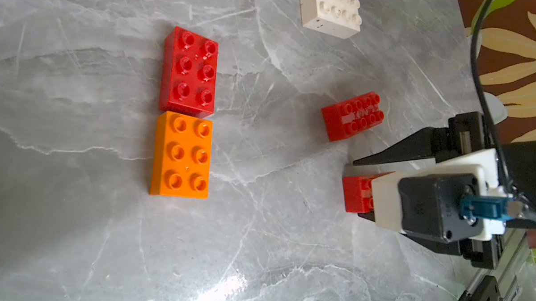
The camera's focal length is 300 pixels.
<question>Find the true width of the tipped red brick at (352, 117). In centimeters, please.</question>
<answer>3.0 centimeters</answer>
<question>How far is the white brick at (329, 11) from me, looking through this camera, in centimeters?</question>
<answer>27.5 centimeters</answer>
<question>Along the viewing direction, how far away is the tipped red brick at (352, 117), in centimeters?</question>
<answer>28.7 centimeters</answer>
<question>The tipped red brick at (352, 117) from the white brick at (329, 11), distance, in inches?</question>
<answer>3.7 inches</answer>
